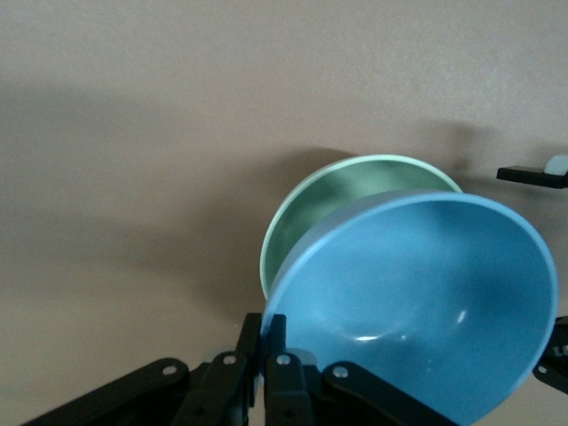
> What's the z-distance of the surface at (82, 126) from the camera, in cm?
21.8 cm
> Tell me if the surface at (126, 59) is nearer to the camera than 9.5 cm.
nope
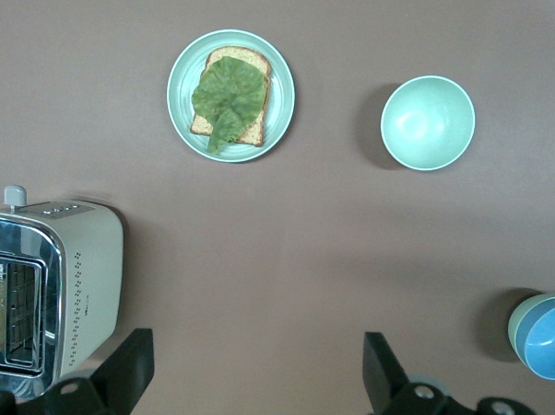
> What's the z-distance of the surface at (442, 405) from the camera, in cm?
9.8 cm
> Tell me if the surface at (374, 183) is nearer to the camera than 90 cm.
yep
